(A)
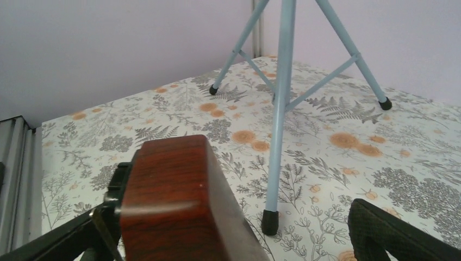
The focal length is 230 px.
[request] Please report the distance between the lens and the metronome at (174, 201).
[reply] Maybe 6.5 centimeters.
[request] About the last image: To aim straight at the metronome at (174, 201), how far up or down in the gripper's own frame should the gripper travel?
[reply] Move 2.7 centimeters up.
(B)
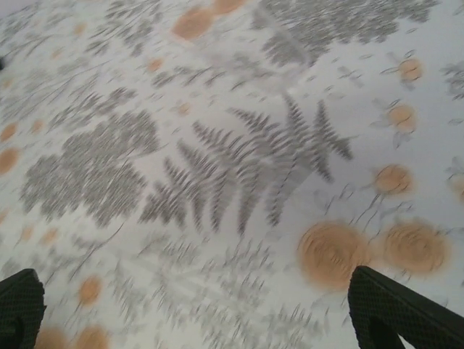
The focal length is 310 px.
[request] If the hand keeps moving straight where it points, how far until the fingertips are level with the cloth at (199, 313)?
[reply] Looks like 7.1 centimeters.
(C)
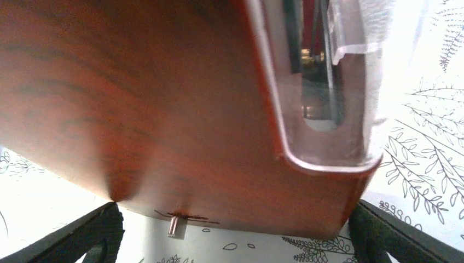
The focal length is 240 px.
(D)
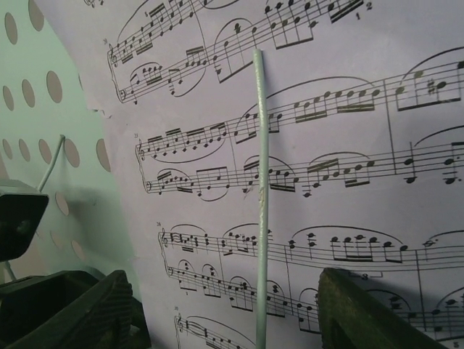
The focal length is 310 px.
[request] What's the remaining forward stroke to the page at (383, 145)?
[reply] About 0.9 centimeters.
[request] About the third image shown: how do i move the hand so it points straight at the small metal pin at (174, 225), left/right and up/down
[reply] 2.8 centimeters left and 0.8 centimeters down, roughly.
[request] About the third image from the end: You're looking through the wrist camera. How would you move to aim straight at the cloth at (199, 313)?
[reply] 0.1 centimeters right and 9.2 centimeters down in the end effector's frame.
